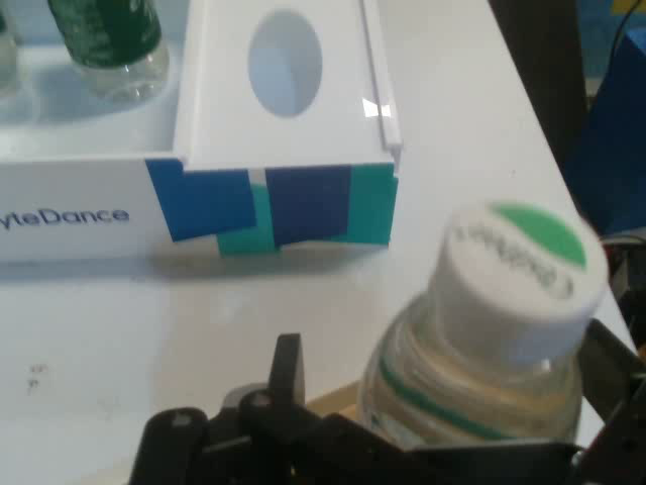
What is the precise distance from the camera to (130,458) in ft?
0.927

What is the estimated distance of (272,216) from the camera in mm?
328

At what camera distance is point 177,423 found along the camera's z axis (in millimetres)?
118

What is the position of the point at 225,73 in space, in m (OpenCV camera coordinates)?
(-0.053, -0.091, 0.332)

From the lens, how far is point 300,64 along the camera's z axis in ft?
1.125

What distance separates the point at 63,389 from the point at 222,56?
19.3 cm

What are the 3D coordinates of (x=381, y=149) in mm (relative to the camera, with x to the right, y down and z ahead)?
(29, -47, 307)

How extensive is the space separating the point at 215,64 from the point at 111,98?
110 mm

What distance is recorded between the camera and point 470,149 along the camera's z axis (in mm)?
404

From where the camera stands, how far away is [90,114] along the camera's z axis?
411mm

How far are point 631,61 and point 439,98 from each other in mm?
707

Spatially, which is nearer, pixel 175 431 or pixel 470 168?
pixel 175 431

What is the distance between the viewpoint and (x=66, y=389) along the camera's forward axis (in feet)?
0.988

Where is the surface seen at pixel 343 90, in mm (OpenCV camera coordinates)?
(11, -82, 331)

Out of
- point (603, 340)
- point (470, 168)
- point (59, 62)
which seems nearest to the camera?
point (603, 340)

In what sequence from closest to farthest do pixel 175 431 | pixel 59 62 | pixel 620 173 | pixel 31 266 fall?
pixel 175 431
pixel 31 266
pixel 59 62
pixel 620 173

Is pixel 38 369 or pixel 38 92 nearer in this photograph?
pixel 38 369

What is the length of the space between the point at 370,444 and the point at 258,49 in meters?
0.287

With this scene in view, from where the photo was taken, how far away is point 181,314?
12.87 inches

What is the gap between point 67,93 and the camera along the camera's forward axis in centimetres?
42.3

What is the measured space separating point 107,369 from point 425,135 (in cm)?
24.4

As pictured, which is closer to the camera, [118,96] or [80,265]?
[80,265]

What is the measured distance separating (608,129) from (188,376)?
0.979 metres
